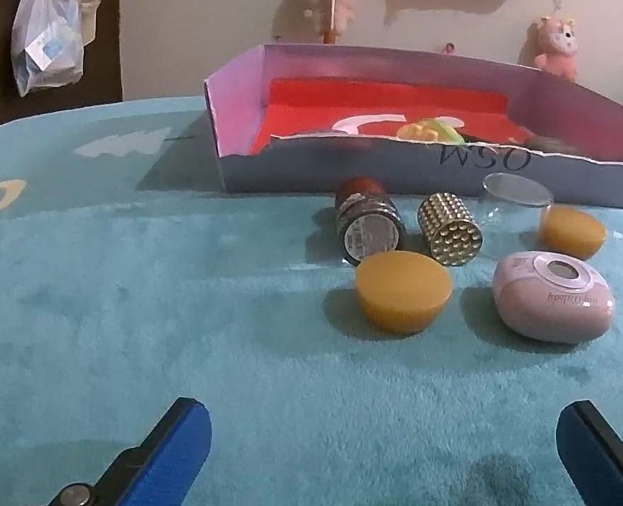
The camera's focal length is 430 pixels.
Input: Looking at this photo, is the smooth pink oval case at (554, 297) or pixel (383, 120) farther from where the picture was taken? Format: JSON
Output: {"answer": "pixel (383, 120)"}
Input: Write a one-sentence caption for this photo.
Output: A gripper's view of a few small objects lying on a teal fabric surface in front of an open box.
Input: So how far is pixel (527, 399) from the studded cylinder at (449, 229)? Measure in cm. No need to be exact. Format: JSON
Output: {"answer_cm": 9}
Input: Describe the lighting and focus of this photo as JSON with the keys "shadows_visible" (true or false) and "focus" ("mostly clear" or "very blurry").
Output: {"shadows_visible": true, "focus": "mostly clear"}
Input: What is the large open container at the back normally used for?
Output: It is a box, normally used for holding and storing things.
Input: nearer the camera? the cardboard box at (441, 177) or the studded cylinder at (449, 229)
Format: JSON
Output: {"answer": "studded cylinder"}
